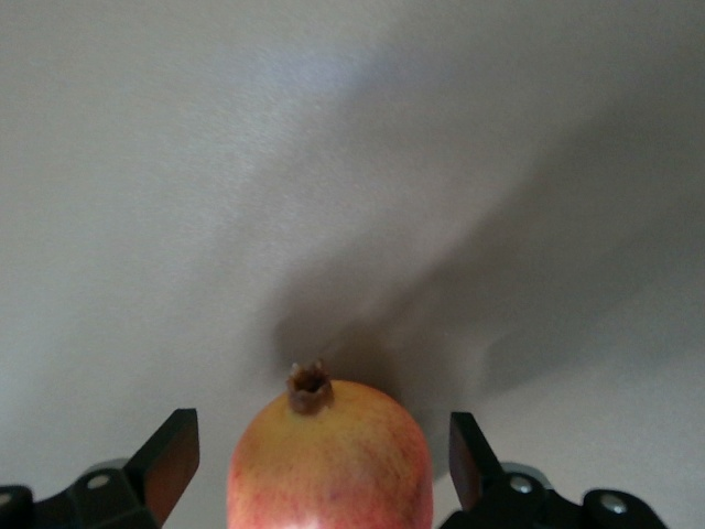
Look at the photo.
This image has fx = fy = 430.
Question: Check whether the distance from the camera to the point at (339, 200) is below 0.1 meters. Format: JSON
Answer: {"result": false}

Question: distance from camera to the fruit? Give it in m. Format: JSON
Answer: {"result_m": 0.128}

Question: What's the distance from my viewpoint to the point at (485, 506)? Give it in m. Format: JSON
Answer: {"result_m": 0.096}

